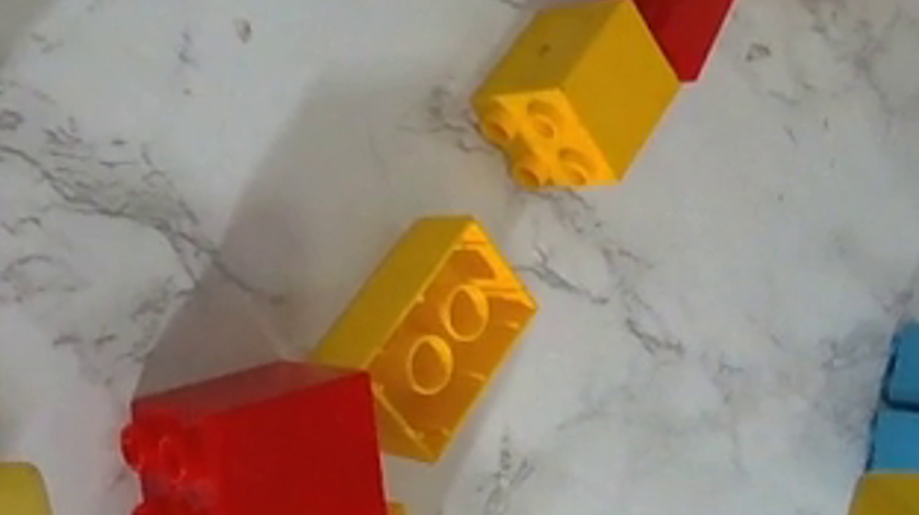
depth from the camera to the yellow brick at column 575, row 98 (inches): 11.0
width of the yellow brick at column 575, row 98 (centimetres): 4.1
